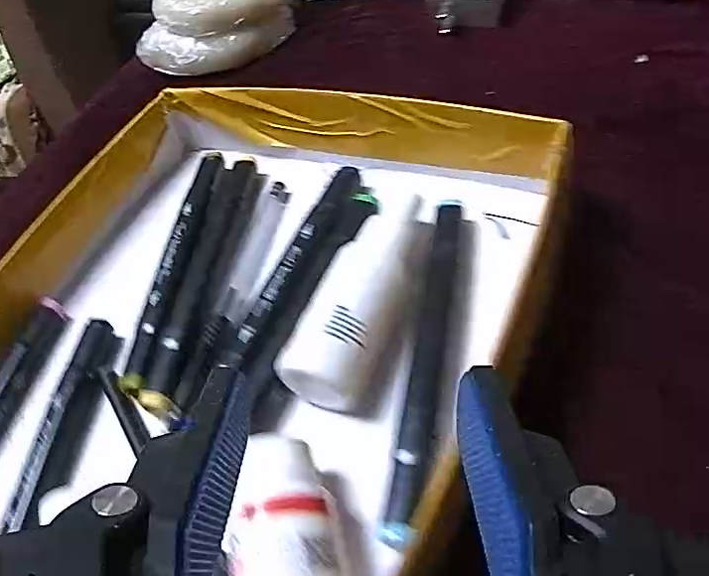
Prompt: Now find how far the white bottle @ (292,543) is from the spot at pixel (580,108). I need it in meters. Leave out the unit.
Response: 0.254

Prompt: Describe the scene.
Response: An open, shallow box holds many dark markers and a few white bottles or tubes. It sits on a dark maroon surface, with something wrapped in clear plastic behind it. Two gripper fingers reach in from the bottom of the view.

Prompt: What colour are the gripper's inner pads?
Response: Blue

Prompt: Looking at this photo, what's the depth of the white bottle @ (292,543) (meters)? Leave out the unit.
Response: 0.159

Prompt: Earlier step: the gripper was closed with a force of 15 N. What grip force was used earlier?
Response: The gripper was closed with a force of 15 N.

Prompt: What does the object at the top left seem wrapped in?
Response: It seems to be wrapped in clear plastic.

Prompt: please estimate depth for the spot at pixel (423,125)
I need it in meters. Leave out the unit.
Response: 0.266

